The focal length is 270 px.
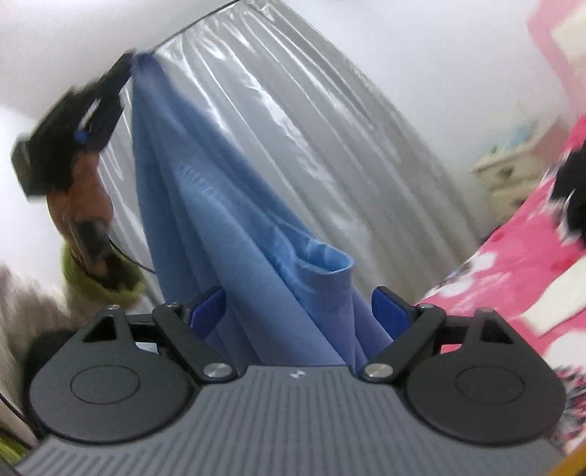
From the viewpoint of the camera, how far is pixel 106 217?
0.257 metres

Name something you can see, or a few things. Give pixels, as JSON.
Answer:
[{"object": "hanging blue woven garment", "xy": [234, 227]}, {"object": "bright pink patterned bedspread", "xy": [513, 264]}, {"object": "pale grey pleated curtain", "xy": [311, 121]}]

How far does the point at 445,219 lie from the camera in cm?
152.2

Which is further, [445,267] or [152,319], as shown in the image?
[445,267]

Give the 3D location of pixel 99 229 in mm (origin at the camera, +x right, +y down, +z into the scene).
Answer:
(-226, -13, 249)

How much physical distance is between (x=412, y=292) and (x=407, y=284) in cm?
5.7

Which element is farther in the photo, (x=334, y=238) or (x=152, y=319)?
(x=334, y=238)

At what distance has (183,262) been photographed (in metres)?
0.154

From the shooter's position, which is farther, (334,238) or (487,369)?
(334,238)

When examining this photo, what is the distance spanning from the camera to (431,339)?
75 mm

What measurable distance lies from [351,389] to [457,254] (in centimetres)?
171.7

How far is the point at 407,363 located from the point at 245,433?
43mm

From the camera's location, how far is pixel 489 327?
0.243 feet

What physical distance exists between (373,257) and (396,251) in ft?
0.482

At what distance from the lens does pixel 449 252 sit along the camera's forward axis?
1.469 m

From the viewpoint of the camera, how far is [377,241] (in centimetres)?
156.2

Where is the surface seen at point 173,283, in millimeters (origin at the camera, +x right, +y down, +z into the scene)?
(-77, 26, 155)

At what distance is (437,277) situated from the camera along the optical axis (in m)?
1.459
